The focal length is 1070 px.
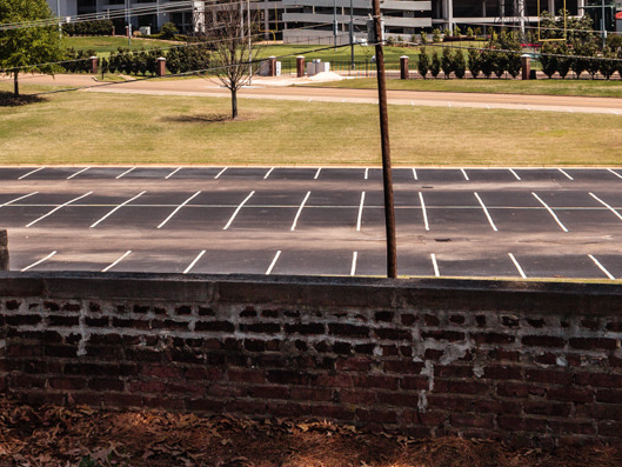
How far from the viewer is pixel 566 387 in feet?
20.0

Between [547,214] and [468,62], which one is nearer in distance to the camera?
[547,214]

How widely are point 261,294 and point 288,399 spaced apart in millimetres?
661

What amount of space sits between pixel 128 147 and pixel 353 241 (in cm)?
2324

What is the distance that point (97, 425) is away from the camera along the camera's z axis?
6701 millimetres

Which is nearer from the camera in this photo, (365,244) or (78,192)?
(365,244)

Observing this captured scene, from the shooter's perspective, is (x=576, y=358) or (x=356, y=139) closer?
(x=576, y=358)

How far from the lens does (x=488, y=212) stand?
32442mm

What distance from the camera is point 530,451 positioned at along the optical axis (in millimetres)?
6144

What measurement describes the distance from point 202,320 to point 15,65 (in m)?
57.8

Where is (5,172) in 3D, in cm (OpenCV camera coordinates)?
(-1221, -246, 4270)

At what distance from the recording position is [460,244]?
27707 millimetres

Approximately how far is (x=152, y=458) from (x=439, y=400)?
1.69m

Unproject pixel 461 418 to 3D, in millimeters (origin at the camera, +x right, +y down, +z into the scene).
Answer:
(876, 1069, 6278)

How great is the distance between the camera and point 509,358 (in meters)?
6.16

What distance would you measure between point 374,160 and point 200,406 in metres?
37.7

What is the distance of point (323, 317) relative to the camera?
21.1 feet

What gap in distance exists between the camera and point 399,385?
6.37 m

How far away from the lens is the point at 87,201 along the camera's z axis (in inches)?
1376

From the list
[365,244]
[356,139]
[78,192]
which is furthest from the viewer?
[356,139]

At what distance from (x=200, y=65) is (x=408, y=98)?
2003 cm

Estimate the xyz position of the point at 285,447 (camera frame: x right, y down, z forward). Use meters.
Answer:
(-0.15, 1.24, 6.30)

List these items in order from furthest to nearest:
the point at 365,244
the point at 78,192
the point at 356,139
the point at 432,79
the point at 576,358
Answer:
1. the point at 432,79
2. the point at 356,139
3. the point at 78,192
4. the point at 365,244
5. the point at 576,358
